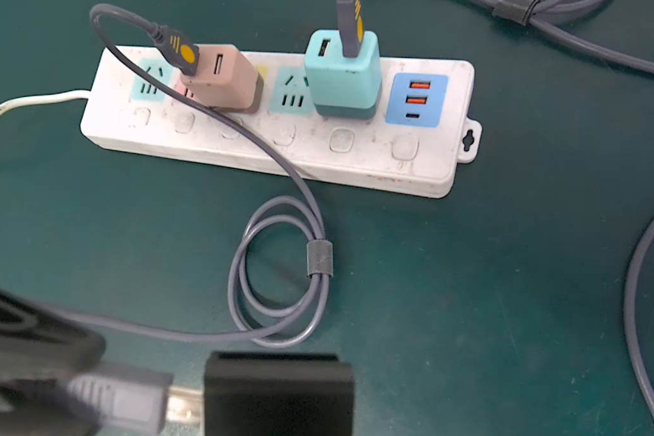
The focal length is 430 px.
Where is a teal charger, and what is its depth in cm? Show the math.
Location: (344, 79)
Edges: (305, 74), (381, 74)
Apparent size = 381 - 305 = 76 px
Real size ≈ 4.6 cm
Depth = focal length · real size / apparent size = 430 · 4.6 / 76 = 26.0 cm
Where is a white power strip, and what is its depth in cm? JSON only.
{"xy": [403, 151], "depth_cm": 27.8}
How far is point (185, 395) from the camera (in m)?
0.085
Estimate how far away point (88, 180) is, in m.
0.396
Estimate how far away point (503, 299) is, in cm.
26.8
